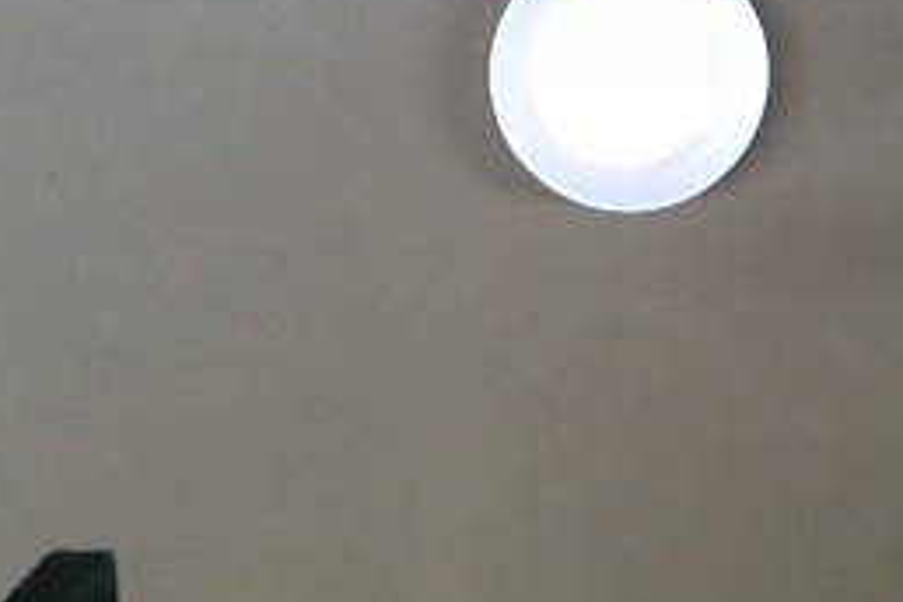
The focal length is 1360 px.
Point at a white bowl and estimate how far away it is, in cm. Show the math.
Position in the image: (631, 47)
Edge pixels: (491, 75), (768, 75)
Size in the image = 768 − 491 = 277 px
Real size ≈ 12.2 cm
Distance from the camera = focal length × real size ÷ size in the image = 1360 × 12.2 ÷ 277 = 59.9 cm
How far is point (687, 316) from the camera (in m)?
0.65
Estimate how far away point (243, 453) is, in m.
0.66
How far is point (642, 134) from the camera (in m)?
0.63
